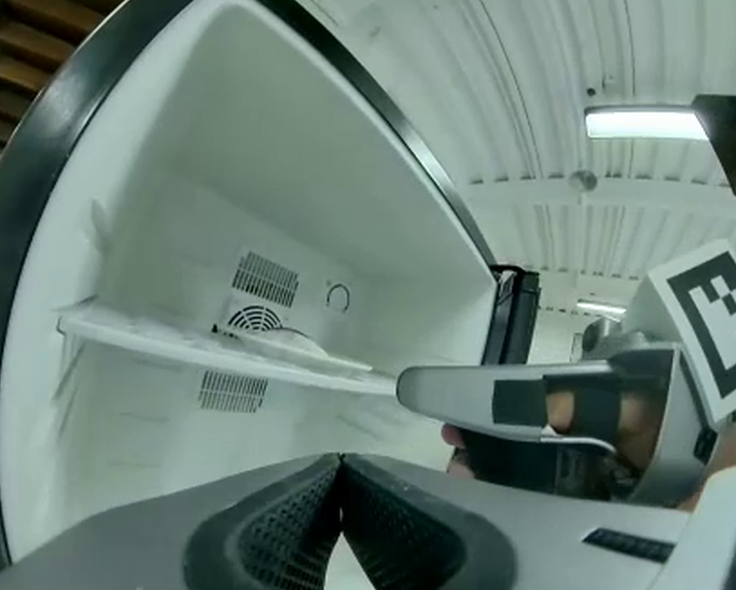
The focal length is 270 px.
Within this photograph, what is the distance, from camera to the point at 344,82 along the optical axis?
0.559 ft

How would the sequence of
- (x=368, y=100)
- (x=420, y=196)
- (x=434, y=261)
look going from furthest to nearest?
(x=434, y=261)
(x=420, y=196)
(x=368, y=100)

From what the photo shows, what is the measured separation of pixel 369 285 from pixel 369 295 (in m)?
0.021

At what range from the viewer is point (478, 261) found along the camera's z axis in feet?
1.213

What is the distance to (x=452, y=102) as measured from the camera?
2321 millimetres

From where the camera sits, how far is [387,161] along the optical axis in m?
0.234

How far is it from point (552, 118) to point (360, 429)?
302.6 centimetres

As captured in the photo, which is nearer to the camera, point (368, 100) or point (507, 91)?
point (368, 100)

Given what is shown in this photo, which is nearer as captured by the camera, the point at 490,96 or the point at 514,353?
the point at 514,353

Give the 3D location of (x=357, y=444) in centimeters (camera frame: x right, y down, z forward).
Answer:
(-1.6, 26.6, 44.4)

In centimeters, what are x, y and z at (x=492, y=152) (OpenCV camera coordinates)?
(138.4, -157.2, 277.2)

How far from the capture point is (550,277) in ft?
15.846

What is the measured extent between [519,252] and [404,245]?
5039 millimetres

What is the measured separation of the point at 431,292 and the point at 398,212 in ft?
0.653

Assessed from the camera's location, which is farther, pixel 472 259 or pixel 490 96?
pixel 490 96

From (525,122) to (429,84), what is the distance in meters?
0.962

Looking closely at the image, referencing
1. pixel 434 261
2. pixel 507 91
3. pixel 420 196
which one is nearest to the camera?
pixel 420 196

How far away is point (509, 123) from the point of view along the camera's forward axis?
2342 millimetres

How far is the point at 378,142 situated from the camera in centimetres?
21.4

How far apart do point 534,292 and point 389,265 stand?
0.244 m

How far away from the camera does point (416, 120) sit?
92.13 inches

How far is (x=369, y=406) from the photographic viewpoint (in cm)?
45.1

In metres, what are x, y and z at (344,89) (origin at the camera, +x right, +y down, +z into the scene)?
(-0.014, -0.146, 0.171)
